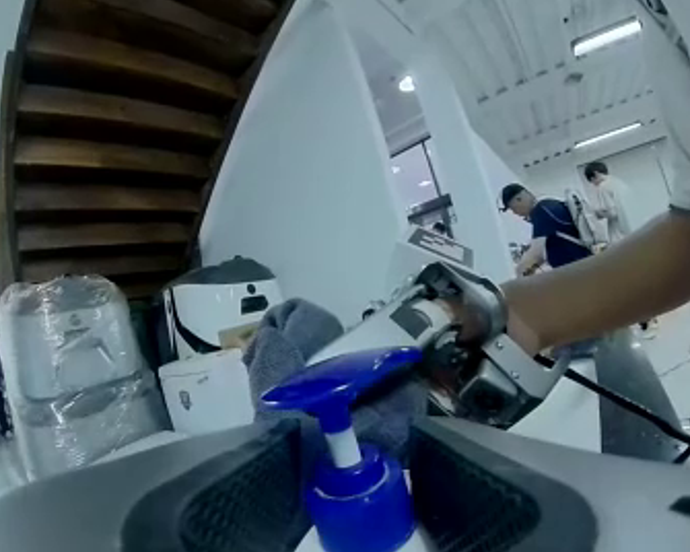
Need depth of the cloth at <289, 340> from the camera.
(A) 0.15 m
(B) 0.26 m
(C) 0.73 m
(D) 0.43 m

A

For the spot at <213, 309> and the spot at <561, 104>, whose distance to the camera is larger?
(A) the spot at <561, 104>
(B) the spot at <213, 309>

A

Could you work out the distance between the cloth at <289, 340> and the spot at <499, 1>?
(A) 1.64 m
(B) 1.01 m
(C) 4.32 m
(D) 2.66 m

D

how much further is the spot at <202, 221> than the spot at <417, 394> from the cam
(A) 3.34 m
(B) 1.97 m

B

what is distance of the spot at <495, 3> to the camera
(A) 5.20 m
(B) 2.88 m
(C) 1.59 m
(D) 0.88 m

C

